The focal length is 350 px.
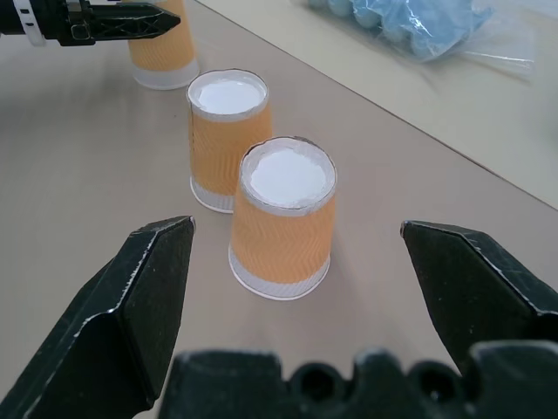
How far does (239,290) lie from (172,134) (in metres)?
0.172

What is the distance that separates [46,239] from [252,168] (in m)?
0.166

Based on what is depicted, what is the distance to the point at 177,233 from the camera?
87 millimetres

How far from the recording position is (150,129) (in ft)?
1.073

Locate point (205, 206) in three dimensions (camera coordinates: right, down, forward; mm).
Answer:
(-54, 0, 271)

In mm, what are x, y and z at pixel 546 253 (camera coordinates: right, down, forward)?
(214, 37, 268)

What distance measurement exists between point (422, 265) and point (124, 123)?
0.315 metres

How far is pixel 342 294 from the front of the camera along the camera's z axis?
23.5 centimetres

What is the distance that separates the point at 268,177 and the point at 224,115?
0.197 ft

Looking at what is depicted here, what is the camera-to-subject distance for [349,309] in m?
0.228

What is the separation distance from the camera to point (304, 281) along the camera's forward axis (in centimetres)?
22.6

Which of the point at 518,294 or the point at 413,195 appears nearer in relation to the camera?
the point at 518,294

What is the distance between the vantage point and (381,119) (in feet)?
1.193

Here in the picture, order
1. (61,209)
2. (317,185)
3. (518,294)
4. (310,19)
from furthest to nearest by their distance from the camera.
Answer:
(310,19)
(61,209)
(317,185)
(518,294)

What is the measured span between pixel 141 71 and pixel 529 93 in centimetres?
44.9

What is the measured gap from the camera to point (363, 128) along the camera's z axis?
13.85 inches

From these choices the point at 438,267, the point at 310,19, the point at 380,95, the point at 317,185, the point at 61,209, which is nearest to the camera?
the point at 438,267

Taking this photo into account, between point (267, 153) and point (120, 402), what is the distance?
0.147 m

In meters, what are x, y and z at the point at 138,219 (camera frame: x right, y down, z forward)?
(-0.102, 0.009, 0.259)

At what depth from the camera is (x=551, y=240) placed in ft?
0.908

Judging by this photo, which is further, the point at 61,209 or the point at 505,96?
the point at 505,96

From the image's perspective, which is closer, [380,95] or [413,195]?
[413,195]

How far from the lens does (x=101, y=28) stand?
0.289 meters
